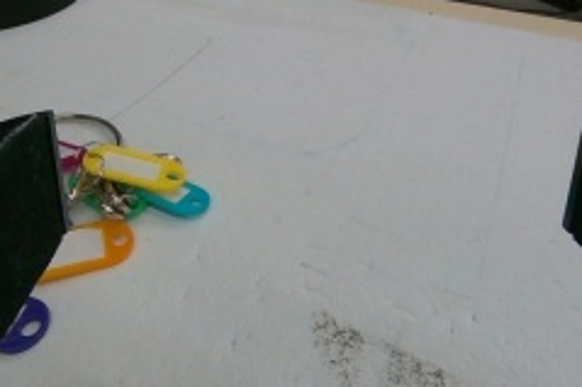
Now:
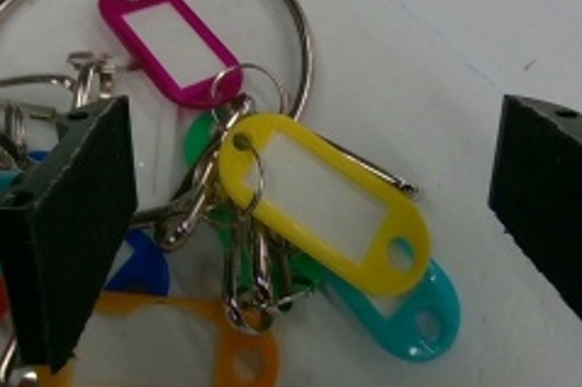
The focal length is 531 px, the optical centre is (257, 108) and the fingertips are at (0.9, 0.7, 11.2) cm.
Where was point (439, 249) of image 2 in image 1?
[191, 176]
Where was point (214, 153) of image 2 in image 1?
[81, 168]
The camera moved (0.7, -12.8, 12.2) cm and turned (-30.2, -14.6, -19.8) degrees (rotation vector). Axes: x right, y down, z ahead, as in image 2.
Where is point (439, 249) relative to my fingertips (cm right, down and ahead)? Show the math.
In image 1: (191, 176)
Lens distortion: small
Without the rotation = (191, 176) rotated by (30.2, 14.6, 19.8) degrees = (359, -116)
Parallax in y = -116 - 249 = -365 px
Pixels from centre = -116 - 108 = -224 px
Depth = (focal length × move down - pixels from centre × move ahead) / parallax = (531 × (-12.8) - (-224) × 12.2) / (-365) = (-6796.8 - (-2732.8)) / (-365) = -4064 / (-365) = 11.1 cm
Right of the camera = (x - centre x) × depth / focal length = (439 - 257) × 11.1 / 531 = 3.8 cm
Down from the camera = (y - centre y) × depth / focal length = (249 - 108) × 11.1 / 531 = 2.9 cm
Offset = (right, down, depth) - fingertips = (3.8, 2.9, 11.1) - (0.9, 0.7, 11.2) = (2.9, 2.2, -0.1) cm
Would the fingertips close on that exact spot? no
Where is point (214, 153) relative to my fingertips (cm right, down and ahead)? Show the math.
In image 1: (81, 168)
Lens distortion: small
Without the rotation = (81, 168) rotated by (30.2, 14.6, 19.8) degrees = (253, -163)
Parallax in y = -163 - 153 = -316 px
Pixels from centre = -163 - 108 = -271 px
Depth = (focal length × move down - pixels from centre × move ahead) / parallax = (531 × (-12.8) - (-271) × 12.2) / (-316) = (-6796.8 - (-3306.2)) / (-316) = -3490.6 / (-316) = 11.0 cm
Right of the camera = (x - centre x) × depth / focal length = (214 - 257) × 11.0 / 531 = -0.9 cm
Down from the camera = (y - centre y) × depth / focal length = (153 - 108) × 11.0 / 531 = 0.9 cm
Offset = (right, down, depth) - fingertips = (-0.9, 0.9, 11.0) - (0.9, 0.7, 11.2) = (-1.8, 0.2, -0.2) cm
Would the fingertips close on that exact spot? yes
